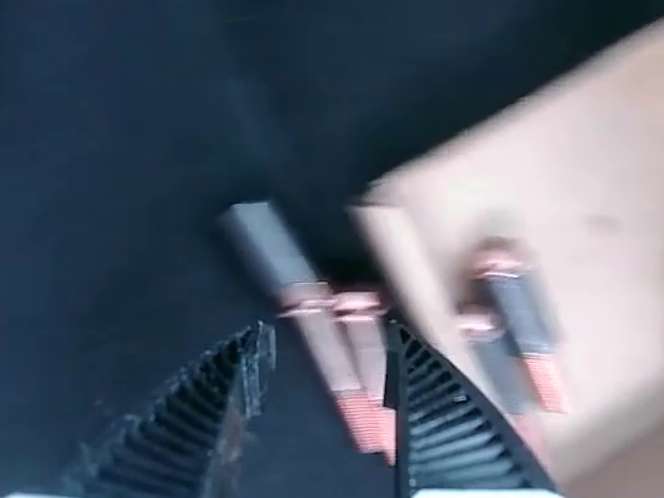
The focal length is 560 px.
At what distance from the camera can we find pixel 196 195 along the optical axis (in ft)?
0.675

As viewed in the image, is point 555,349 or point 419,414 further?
point 555,349

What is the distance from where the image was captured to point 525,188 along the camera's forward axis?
0.721 ft

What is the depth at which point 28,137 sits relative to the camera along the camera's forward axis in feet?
0.641

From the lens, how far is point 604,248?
227 mm

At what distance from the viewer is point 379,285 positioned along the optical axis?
21.7 cm

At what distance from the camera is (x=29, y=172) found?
19.7cm

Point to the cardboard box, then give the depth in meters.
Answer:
[584, 192], 0.223 meters

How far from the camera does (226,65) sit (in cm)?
20.2

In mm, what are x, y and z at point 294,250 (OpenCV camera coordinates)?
(-14, 1, 202)

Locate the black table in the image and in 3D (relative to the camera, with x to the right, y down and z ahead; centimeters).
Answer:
[58, 104], at (-9.5, -5.0, 19.5)

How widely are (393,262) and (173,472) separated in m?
0.130

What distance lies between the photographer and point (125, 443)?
91 mm

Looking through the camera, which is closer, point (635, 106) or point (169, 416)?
point (169, 416)

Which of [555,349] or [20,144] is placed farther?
[555,349]

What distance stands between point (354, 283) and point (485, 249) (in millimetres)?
53

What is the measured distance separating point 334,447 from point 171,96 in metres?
0.148

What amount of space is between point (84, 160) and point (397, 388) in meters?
0.145

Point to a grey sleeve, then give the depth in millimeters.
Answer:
(265, 240), 199 millimeters

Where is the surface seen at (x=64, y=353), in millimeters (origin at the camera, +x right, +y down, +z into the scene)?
(-99, 39, 207)
